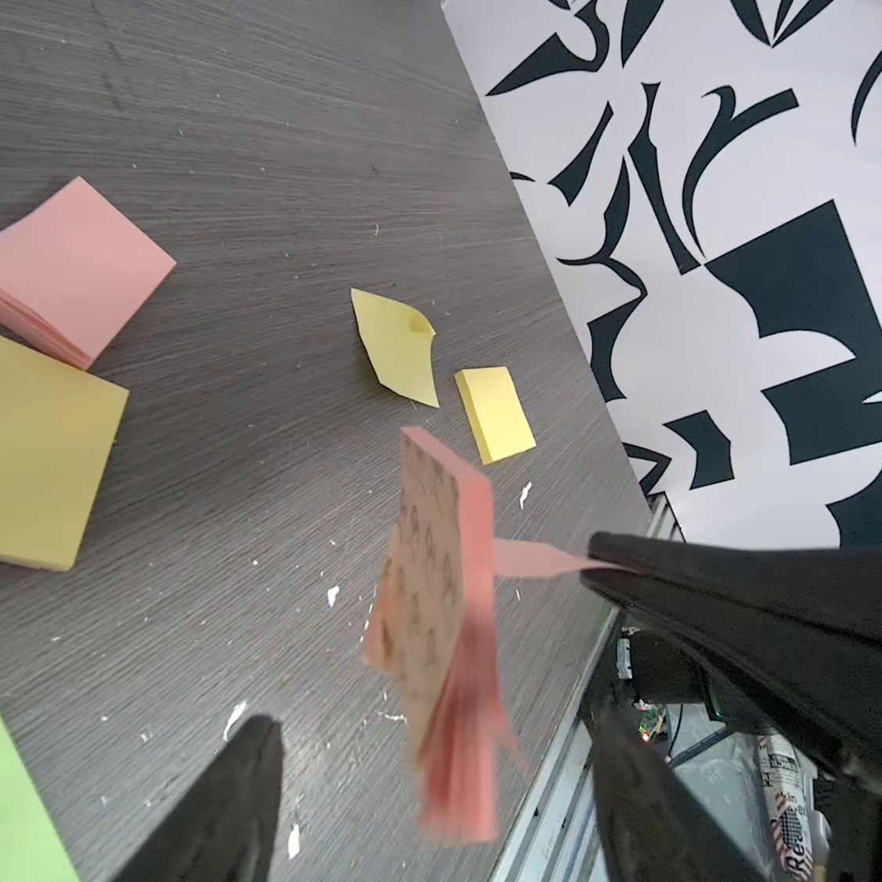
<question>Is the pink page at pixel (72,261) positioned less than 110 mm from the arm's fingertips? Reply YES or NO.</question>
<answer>NO.</answer>
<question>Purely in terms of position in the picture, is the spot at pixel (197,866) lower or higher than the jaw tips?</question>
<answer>Lower.</answer>
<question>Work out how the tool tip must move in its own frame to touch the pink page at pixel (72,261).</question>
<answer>Left 149 mm, up 55 mm, forward 168 mm.</answer>
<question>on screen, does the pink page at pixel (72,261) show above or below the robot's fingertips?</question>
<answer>Above.</answer>
